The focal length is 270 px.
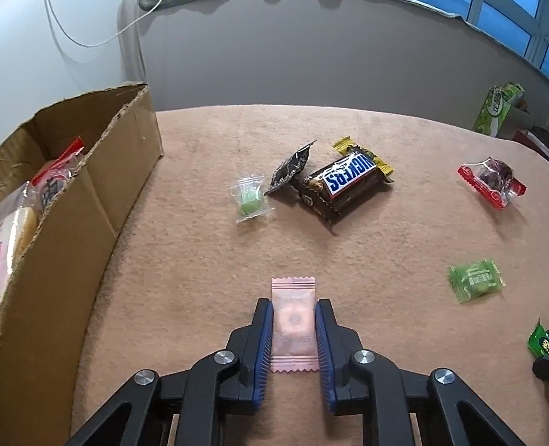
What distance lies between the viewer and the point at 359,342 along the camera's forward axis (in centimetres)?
8.6

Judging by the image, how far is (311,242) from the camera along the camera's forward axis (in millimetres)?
153

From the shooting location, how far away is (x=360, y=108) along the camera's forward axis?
69.1 centimetres

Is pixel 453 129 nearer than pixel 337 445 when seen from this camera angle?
No

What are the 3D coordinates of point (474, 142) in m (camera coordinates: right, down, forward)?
(0.260, -0.112, 0.263)

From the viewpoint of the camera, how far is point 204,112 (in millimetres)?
254

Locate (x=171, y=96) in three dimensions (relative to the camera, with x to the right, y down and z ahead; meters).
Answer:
(-0.284, -0.346, 0.622)

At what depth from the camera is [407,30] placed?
1.630ft

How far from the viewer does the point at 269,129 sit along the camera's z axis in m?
0.23

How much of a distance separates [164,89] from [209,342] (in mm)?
698

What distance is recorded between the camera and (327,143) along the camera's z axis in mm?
222

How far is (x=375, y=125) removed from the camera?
25.2cm

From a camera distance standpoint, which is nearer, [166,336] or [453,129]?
[166,336]

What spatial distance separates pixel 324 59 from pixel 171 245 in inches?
25.18

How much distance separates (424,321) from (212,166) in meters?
0.18

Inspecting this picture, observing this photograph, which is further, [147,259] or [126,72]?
[126,72]

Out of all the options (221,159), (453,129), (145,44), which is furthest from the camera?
(145,44)

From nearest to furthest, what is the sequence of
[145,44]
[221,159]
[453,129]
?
1. [221,159]
2. [453,129]
3. [145,44]

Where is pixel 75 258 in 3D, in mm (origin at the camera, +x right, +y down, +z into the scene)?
(-97, 15, 101)

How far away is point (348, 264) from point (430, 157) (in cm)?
16.3

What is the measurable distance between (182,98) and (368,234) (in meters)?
0.67

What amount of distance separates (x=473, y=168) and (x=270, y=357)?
236 mm

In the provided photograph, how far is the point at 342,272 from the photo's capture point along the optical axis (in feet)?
0.46
